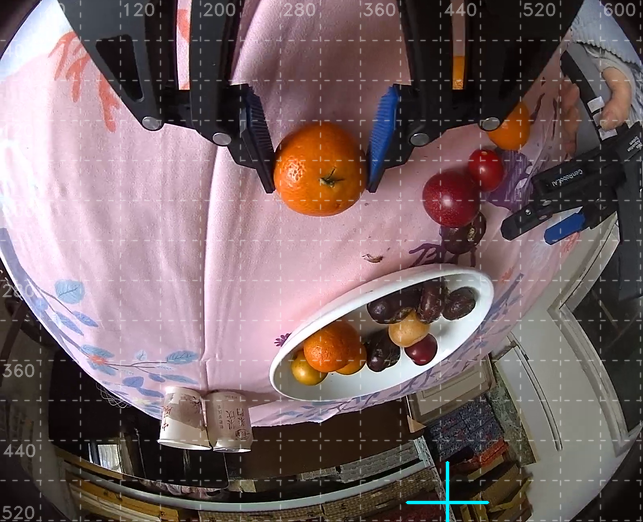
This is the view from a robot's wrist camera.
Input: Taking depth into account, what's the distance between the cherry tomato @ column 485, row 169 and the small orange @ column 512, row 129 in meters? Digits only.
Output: 0.03
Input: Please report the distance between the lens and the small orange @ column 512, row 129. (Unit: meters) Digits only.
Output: 0.10
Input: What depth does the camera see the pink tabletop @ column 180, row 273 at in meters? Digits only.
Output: 0.15
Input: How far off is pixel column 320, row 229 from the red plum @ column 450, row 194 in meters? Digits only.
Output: 0.08
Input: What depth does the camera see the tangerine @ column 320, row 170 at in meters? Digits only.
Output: 0.09
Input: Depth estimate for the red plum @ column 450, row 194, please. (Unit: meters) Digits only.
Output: 0.13
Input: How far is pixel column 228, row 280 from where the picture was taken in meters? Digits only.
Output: 0.16
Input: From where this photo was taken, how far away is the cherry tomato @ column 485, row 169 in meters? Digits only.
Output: 0.13
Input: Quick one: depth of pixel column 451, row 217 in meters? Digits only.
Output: 0.14
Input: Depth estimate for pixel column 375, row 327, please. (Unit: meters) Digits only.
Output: 0.24
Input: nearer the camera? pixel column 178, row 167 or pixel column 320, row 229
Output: pixel column 178, row 167
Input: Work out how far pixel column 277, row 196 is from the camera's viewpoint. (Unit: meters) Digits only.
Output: 0.13
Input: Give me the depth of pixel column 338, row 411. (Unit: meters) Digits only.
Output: 0.43
